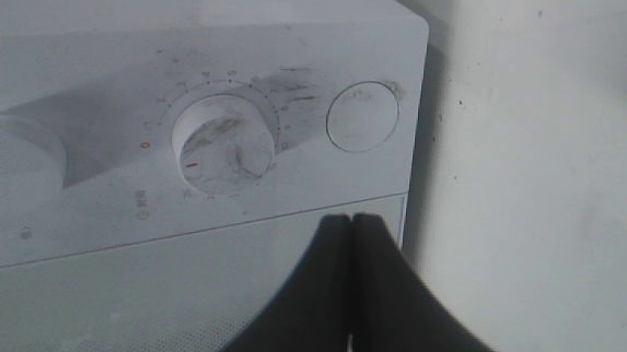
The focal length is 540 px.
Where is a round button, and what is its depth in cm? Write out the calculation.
Pixel: (362, 117)
Edges: (328, 134), (396, 99)
Size in pixels = √((396 − 328)² + (134 − 99)²) = 76 px
Real size ≈ 3.5 cm
Distance = focal length × real size ÷ size in pixels = 540 × 3.5 ÷ 76 = 24.9 cm
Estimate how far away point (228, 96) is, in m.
0.213
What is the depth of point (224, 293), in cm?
25.9
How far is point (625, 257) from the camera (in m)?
0.176
